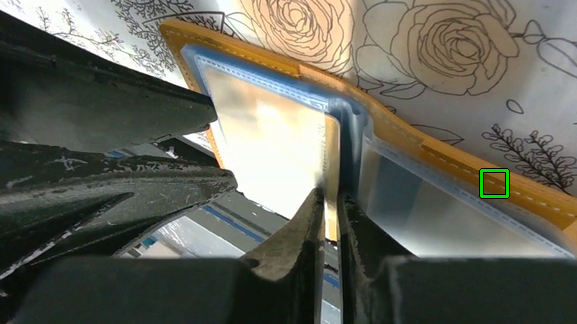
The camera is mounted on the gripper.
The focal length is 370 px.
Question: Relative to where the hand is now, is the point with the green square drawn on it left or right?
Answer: For the point with the green square drawn on it, it's right.

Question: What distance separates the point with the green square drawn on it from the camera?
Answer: 95 mm from the camera.

